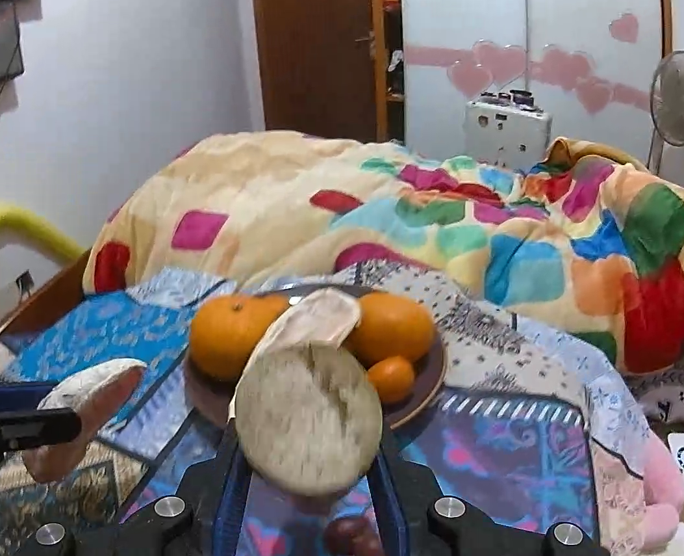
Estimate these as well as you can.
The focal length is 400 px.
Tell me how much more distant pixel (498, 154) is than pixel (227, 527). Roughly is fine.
about 58 inches
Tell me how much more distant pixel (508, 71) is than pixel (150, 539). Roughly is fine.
about 63 inches
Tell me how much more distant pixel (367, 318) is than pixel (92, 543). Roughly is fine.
about 8 inches
